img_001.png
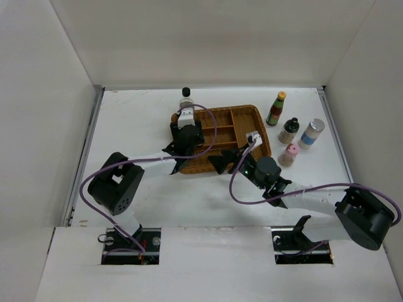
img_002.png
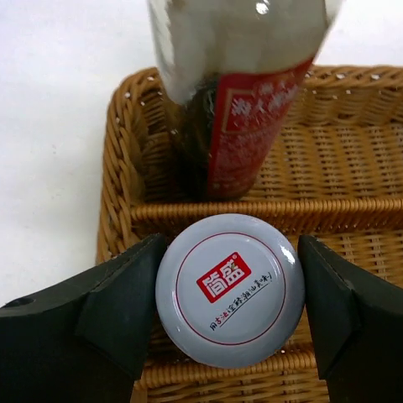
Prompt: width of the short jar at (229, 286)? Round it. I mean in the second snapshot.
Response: It measures about 2 inches.

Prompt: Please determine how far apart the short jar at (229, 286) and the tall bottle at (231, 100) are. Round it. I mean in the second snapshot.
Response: Around 3 inches.

